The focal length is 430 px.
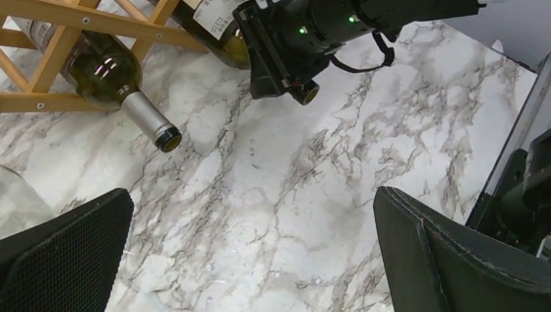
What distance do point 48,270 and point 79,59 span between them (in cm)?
40.3

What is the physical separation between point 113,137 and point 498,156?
50.4cm

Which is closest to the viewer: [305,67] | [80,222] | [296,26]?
[80,222]

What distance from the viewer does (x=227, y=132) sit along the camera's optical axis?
1.781 feet

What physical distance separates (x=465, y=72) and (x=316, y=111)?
25.0 centimetres

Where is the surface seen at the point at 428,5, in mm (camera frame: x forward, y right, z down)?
(297, 108, -106)

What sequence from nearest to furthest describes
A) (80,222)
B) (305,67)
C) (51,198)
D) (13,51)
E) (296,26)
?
1. (80,222)
2. (296,26)
3. (305,67)
4. (51,198)
5. (13,51)

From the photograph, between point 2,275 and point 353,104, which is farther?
point 353,104

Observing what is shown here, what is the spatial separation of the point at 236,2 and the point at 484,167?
383 mm

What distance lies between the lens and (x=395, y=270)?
0.427 feet

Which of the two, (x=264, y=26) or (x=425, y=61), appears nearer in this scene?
(x=264, y=26)

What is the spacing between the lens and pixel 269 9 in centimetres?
41.2

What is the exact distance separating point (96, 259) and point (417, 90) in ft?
1.862

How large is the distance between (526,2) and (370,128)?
327 millimetres

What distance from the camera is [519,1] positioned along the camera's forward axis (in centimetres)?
64.1

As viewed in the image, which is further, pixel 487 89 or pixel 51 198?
pixel 487 89

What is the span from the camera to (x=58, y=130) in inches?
20.35

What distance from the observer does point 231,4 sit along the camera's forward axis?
0.475m

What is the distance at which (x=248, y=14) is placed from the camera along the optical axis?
409mm

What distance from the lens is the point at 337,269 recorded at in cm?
48.1

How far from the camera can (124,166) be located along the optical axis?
50.6 cm

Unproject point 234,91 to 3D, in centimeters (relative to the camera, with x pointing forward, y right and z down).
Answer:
(57.2, -5.5, -8.8)

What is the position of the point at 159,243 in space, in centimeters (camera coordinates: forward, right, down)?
(47.0, -12.7, 9.6)
